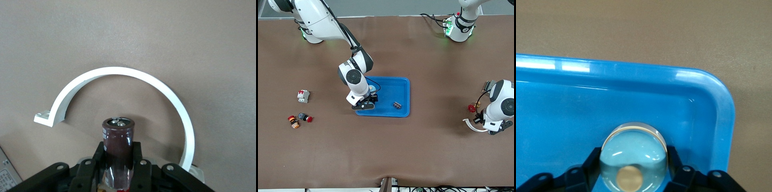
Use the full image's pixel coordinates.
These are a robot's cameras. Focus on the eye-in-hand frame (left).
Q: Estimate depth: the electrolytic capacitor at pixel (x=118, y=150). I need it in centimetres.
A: 13.3 cm
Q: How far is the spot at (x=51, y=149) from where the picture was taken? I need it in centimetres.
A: 21.2 cm
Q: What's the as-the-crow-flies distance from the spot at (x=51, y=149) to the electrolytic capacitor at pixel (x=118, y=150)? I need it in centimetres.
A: 12.8 cm
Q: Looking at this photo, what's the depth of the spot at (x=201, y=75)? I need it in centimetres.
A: 16.0 cm
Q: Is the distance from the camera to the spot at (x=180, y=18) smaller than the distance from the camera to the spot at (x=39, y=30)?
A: yes
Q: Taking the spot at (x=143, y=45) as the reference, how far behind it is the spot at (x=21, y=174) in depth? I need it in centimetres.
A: 6.4 cm
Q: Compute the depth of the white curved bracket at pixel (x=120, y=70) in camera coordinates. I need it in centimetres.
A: 15.3 cm
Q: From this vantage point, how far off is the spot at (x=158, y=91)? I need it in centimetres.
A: 17.1 cm
